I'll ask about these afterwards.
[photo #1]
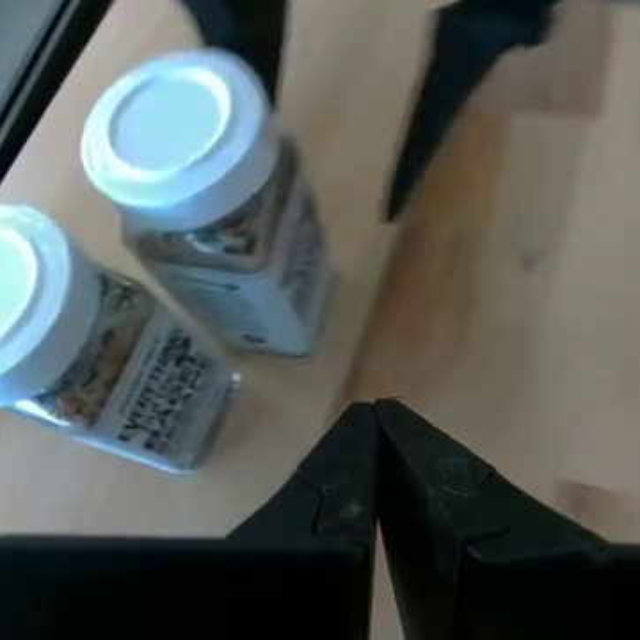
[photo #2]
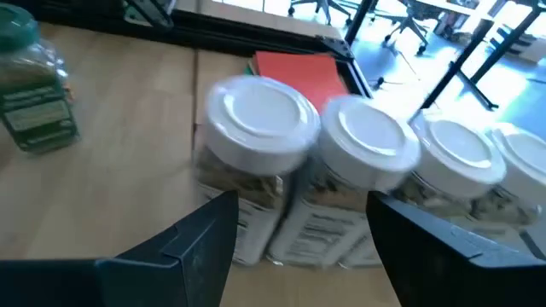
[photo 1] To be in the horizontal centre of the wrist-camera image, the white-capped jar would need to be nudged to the right.
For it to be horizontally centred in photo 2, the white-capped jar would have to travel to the left.
